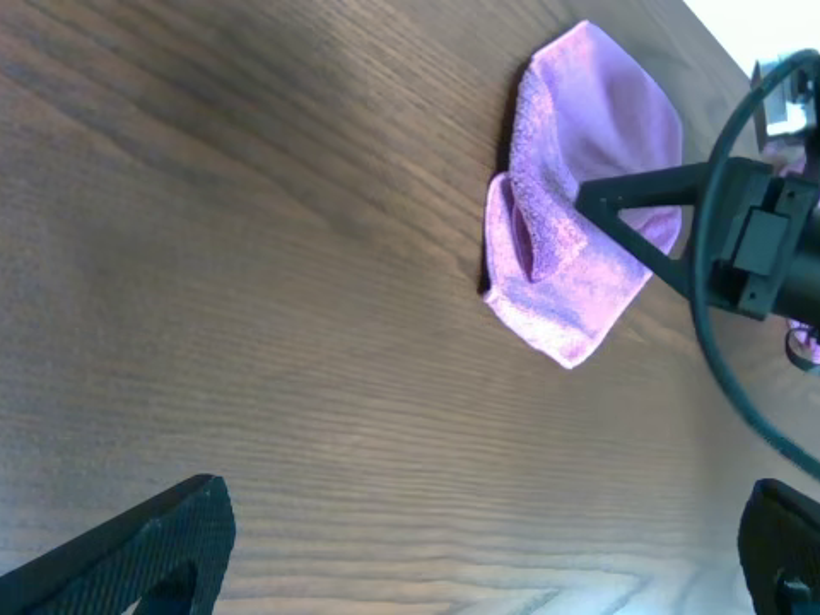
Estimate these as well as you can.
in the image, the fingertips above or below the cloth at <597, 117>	below
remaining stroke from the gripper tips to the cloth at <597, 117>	36.3cm
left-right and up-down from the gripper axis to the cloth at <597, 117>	8.6cm right; 1.9cm up
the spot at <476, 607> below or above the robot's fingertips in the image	below
